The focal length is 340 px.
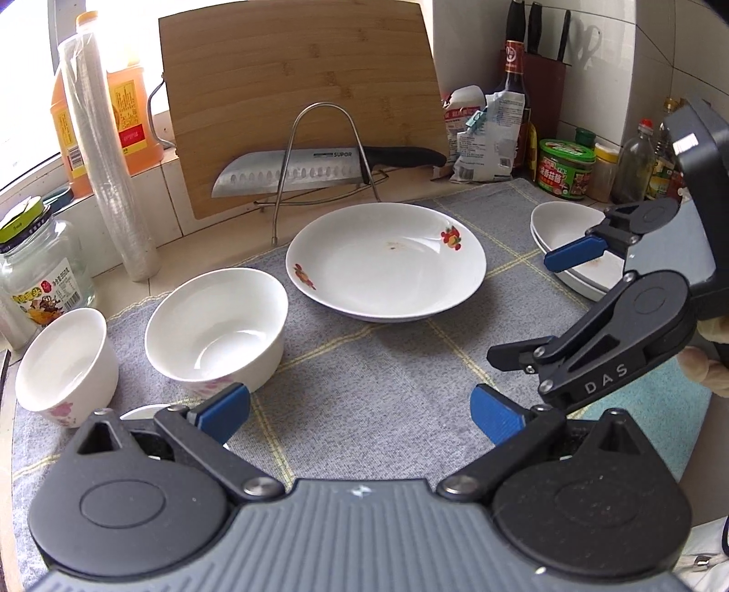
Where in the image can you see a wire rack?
(318, 150)

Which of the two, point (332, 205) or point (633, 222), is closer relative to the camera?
point (633, 222)

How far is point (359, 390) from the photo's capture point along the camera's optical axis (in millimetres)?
232

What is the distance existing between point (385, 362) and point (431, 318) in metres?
0.060

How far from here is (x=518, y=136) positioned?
45.9 cm

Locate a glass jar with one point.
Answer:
(37, 273)

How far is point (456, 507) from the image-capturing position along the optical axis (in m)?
0.054

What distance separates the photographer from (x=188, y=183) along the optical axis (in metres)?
0.303

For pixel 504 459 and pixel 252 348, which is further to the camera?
pixel 252 348

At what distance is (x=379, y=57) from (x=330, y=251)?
0.267m

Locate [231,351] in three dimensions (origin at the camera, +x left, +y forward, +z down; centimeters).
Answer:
(10.3, 25.5, 3.6)

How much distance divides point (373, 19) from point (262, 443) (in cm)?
48.0

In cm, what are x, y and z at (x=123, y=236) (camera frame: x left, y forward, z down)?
(26.1, 30.1, -7.7)

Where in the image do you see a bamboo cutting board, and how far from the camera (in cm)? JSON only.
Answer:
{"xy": [300, 100], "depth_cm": 32.5}

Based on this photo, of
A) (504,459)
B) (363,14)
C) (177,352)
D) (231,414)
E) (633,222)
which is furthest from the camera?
(363,14)

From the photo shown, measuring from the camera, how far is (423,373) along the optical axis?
0.788ft

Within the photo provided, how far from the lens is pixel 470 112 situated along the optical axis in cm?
47.1

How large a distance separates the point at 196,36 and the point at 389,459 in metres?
0.430

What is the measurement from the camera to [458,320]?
0.276 metres

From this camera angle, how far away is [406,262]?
330 millimetres
